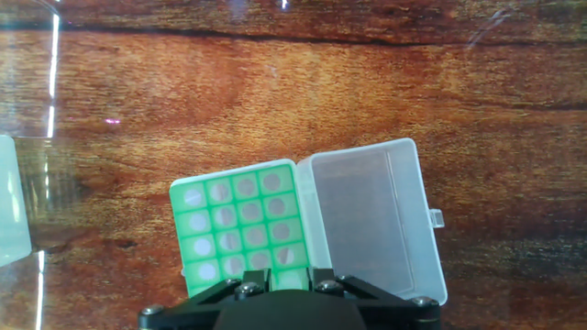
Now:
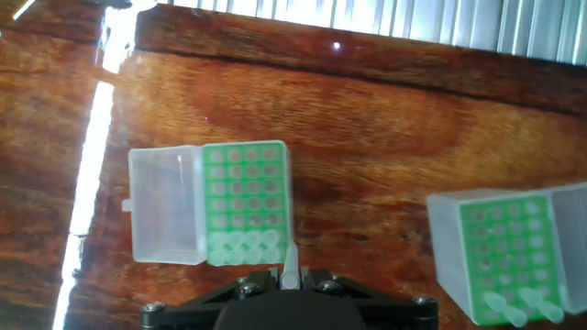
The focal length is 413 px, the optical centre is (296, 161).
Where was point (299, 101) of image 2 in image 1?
[21, 70]
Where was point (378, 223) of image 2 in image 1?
[146, 221]
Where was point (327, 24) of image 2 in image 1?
out of view
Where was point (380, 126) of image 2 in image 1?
[133, 92]
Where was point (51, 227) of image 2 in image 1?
out of view
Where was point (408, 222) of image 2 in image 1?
hidden
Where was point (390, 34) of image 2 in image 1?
out of view
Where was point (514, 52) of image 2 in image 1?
out of view
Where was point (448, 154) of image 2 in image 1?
[227, 118]
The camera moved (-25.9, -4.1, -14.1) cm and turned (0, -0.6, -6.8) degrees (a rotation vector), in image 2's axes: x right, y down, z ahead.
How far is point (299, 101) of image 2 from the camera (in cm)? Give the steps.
Same point in image 1: (21, 70)
Lens distortion: small
With the camera's turn undone = (21, 70) rotated by (0, 0.6, 6.8) degrees = (40, 39)
Disparity in x = 40 − 299 = -259 px
Pixels from centre = 40 − 296 = -256 px
Depth = (focal length × move right − pixels from centre × move ahead) ÷ disparity = (413 × (-25.9) − (-256) × (-14.1)) ÷ (-259) = (-10696.7 − 3609.6) ÷ (-259) = -14306.3 ÷ (-259) = 55.2 cm
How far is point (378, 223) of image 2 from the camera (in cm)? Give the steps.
Same point in image 1: (146, 221)
Lens distortion: small
With the camera's turn undone = (146, 221) rotated by (0, 0.6, 6.8) degrees = (145, 203)
Disparity in x = 145 − 378 = -233 px
Pixels from centre = 145 − 296 = -151 px
Depth = (focal length × move right − pixels from centre × move ahead) ÷ disparity = (413 × (-25.9) − (-151) × (-14.1)) ÷ (-233) = (-10696.7 − 2129.1) ÷ (-233) = -12825.8 ÷ (-233) = 55.0 cm
